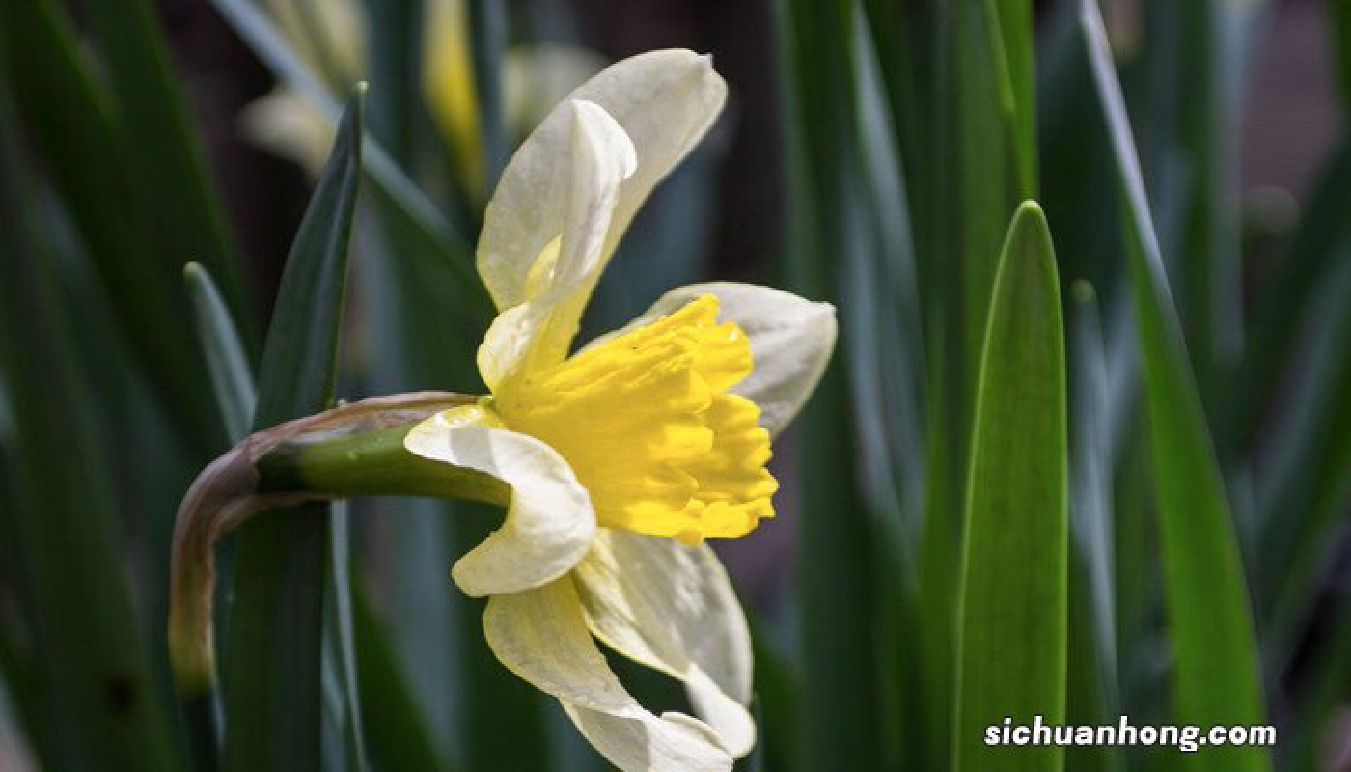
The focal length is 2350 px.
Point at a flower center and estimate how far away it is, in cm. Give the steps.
Pixel: (657, 427)
Edge pixels: (527, 373), (776, 489)
Size in pixels = sqrt((776 - 527)^2 + (489 - 373)^2) = 275 px
Physical size ≈ 3.3 cm
Depth = focal length * physical size / size in pixels = 2350 * 3.3 / 275 = 28.2 cm
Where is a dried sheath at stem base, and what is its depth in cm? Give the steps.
Pixel: (265, 493)
Edge pixels: (168, 624), (450, 392)
Size in pixels = sqrt((450 - 168)^2 + (624 - 392)^2) = 365 px
Physical size ≈ 4.3 cm
Depth = focal length * physical size / size in pixels = 2350 * 4.3 / 365 = 27.7 cm
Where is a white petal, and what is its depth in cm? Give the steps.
Pixel: (568, 259)
Edge pixels: (495, 390), (618, 124)
Size in pixels = sqrt((618 - 495)^2 + (390 - 124)^2) = 293 px
Physical size ≈ 3.4 cm
Depth = focal length * physical size / size in pixels = 2350 * 3.4 / 293 = 27.3 cm
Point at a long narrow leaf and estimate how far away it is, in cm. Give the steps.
Pixel: (222, 352)
Edge pixels: (195, 263), (244, 437)
Size in pixels = sqrt((244 - 195)^2 + (437 - 263)^2) = 181 px
Physical size ≈ 2.5 cm
Depth = focal length * physical size / size in pixels = 2350 * 2.5 / 181 = 32.5 cm
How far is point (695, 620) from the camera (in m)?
0.320
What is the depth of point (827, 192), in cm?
39.4
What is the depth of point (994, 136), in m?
0.346
